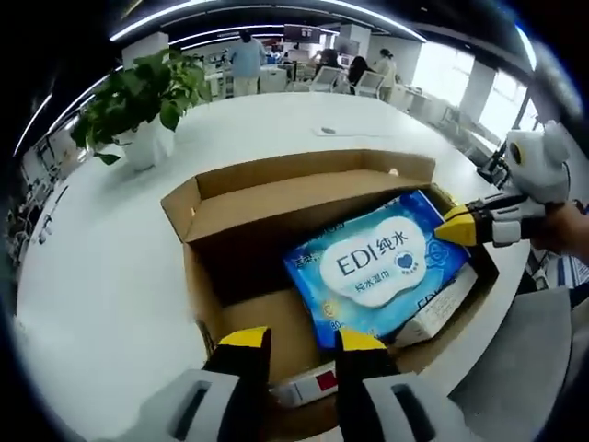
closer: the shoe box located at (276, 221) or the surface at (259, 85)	the shoe box located at (276, 221)
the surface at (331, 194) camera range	19cm
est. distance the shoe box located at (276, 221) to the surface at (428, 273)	15cm
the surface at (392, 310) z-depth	14cm
